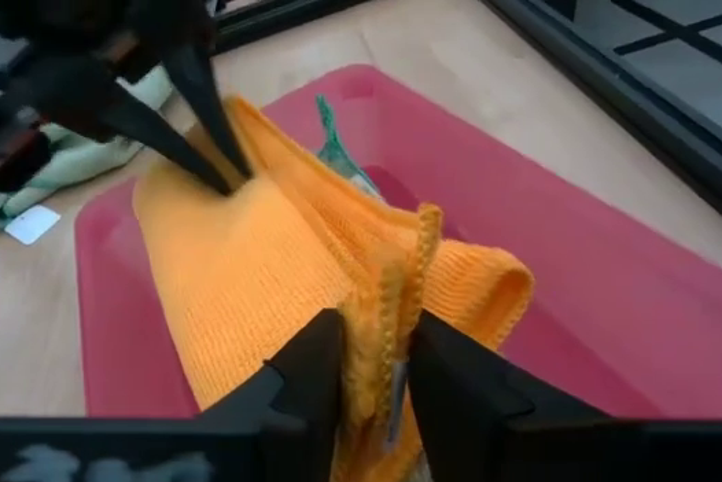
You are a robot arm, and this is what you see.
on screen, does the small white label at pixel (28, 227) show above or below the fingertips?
above
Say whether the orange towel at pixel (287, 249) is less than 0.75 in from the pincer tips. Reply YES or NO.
NO
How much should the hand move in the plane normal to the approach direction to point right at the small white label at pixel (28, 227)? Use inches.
left: 10.7, down: 2.4
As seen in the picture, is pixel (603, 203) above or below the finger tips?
above
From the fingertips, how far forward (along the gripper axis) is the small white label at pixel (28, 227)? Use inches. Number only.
10.5
